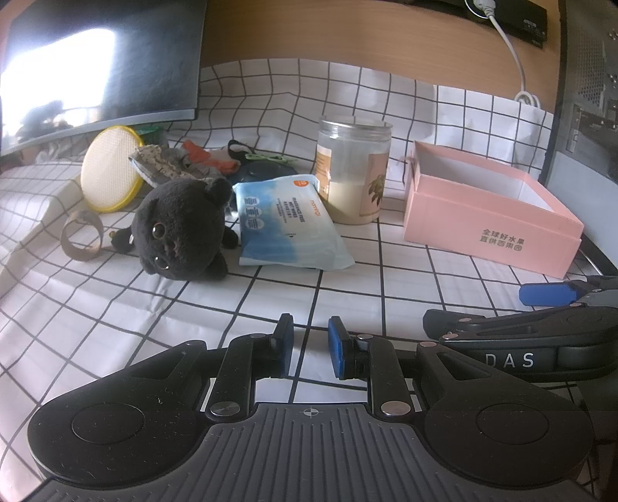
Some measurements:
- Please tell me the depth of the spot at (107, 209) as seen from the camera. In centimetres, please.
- About 27.9 cm
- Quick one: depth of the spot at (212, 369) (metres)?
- About 0.084 m
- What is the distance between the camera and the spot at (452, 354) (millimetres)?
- About 83 mm
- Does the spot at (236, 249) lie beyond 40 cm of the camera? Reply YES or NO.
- NO
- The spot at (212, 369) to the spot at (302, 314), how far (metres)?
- About 0.108 m
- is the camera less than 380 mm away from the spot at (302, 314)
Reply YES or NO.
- YES
